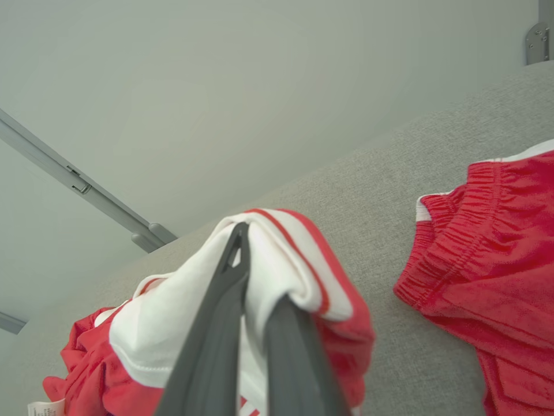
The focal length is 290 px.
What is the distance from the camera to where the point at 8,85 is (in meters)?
0.465

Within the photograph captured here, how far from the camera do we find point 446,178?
242mm

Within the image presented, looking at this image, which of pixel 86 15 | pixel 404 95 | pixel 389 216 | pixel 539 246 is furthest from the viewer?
pixel 404 95

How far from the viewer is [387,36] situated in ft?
1.589

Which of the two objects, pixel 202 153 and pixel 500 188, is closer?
pixel 500 188

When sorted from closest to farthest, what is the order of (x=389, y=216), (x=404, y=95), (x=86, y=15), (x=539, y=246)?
(x=539, y=246) → (x=389, y=216) → (x=86, y=15) → (x=404, y=95)

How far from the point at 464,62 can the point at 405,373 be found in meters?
0.562

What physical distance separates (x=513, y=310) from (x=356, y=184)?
0.529 feet

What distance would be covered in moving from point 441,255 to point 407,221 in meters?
0.082

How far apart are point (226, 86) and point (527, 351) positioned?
0.528 meters

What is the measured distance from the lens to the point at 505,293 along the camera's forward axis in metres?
0.134

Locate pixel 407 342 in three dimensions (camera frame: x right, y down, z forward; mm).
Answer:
(76, 80, 176)

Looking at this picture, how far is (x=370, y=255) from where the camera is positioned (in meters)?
0.222

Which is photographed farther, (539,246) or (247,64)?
(247,64)

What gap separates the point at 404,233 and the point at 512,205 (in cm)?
7.5

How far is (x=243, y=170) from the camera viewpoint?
0.669 m

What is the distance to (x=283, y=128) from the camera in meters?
0.598

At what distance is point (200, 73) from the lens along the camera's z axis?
50.2 cm

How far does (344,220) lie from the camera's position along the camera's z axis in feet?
0.836

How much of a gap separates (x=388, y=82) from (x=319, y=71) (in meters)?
0.131

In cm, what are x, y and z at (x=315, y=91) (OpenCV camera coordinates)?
(7.1, -21.9, 54.4)

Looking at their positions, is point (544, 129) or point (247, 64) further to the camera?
point (247, 64)

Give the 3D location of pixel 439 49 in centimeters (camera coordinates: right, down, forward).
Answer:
(27.4, -26.9, 50.7)
